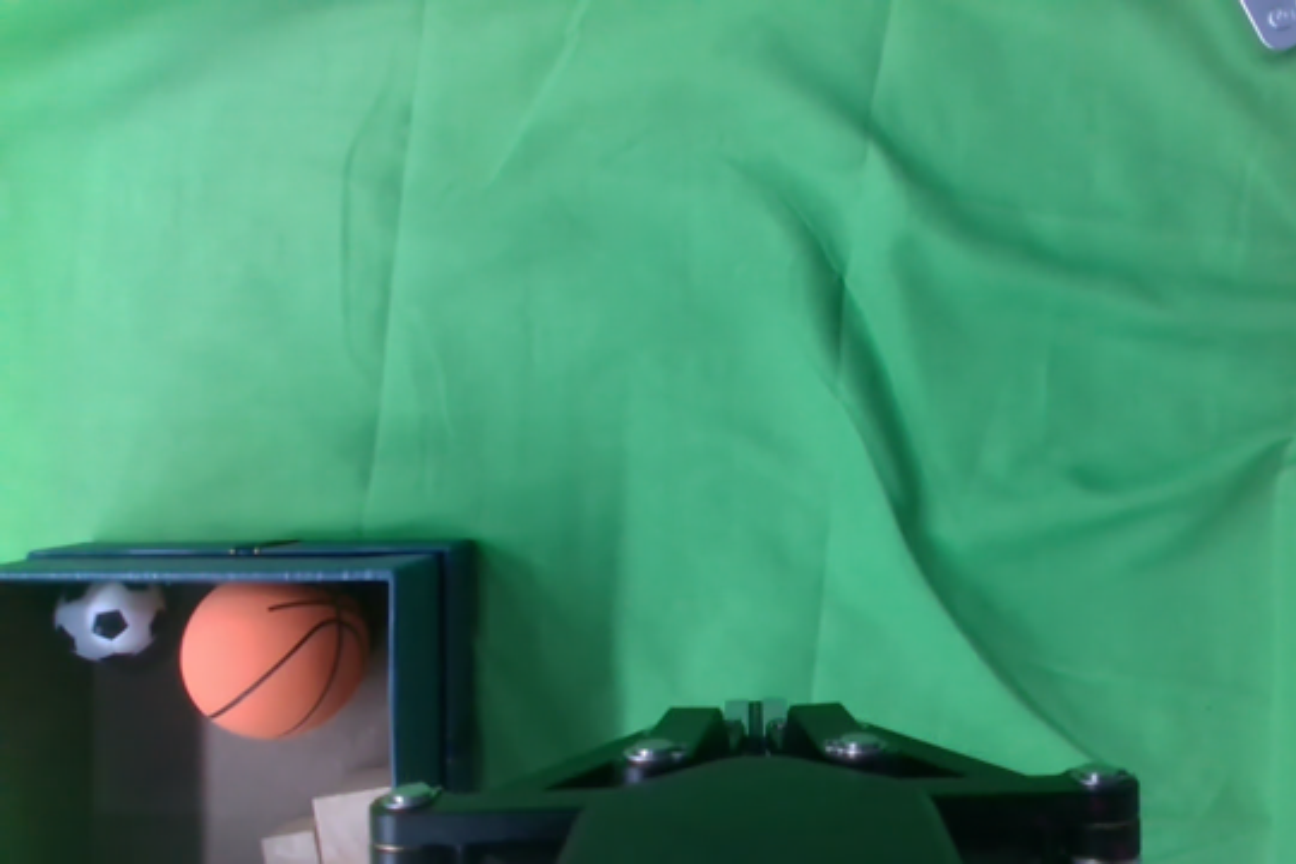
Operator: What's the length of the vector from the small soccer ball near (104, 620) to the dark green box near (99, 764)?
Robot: Around 7.9 centimeters
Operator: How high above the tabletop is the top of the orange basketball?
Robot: Around 7.6 centimeters
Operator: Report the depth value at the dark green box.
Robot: Around 41.7 centimeters
